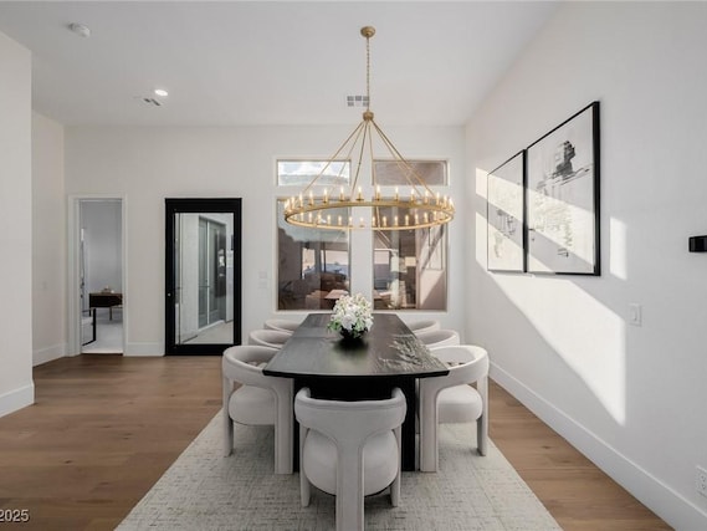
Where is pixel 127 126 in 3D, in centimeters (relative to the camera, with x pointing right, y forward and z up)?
(-334, 536, 206)

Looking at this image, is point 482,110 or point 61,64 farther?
point 482,110

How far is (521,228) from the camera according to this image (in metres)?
3.46

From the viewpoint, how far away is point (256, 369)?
2248mm

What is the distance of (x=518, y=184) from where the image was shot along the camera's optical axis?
3501 millimetres

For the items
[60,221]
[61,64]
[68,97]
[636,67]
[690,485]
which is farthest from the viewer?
[60,221]

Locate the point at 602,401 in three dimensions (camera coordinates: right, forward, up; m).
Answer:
(1.66, 2.39, -0.90)

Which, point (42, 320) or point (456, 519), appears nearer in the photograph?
point (456, 519)

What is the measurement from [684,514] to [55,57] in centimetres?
592

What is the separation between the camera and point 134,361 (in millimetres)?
5103

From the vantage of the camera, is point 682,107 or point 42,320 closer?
point 682,107

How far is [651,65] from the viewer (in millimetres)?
1972

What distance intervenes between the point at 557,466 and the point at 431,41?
11.6 ft

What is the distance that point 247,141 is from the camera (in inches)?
211

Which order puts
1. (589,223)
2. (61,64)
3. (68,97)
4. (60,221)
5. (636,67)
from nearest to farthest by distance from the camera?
(636,67)
(589,223)
(61,64)
(68,97)
(60,221)

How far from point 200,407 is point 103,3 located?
3505mm

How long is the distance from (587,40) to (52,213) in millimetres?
6567

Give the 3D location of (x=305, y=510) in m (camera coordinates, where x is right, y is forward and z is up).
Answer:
(-0.27, 2.00, -1.36)

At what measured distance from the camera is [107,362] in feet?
16.4

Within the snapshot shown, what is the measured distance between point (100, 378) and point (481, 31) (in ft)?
18.0

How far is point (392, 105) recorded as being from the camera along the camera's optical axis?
4543mm

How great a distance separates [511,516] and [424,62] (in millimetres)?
3772

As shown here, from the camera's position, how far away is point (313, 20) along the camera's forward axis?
299 cm
